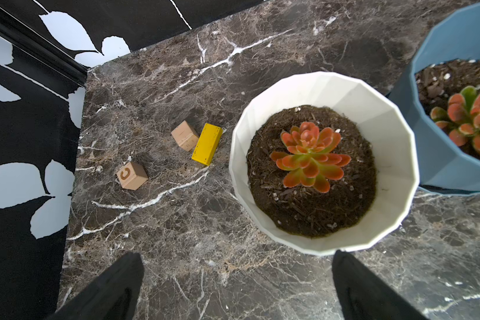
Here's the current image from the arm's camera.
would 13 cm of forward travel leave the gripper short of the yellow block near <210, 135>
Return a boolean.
True
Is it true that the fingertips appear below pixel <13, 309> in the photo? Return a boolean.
False
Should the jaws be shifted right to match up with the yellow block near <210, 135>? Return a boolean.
False
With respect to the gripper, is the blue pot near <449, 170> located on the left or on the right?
Right
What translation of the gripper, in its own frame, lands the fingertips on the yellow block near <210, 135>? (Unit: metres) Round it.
Left 0.04 m / down 0.03 m / forward 0.22 m
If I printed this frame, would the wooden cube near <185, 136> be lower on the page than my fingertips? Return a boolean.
False
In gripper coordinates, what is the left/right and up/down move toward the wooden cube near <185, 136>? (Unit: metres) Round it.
Left 0.08 m / down 0.03 m
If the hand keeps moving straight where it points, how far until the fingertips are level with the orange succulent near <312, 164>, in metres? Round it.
0.08 m
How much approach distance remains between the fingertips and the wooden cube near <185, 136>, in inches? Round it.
9 in
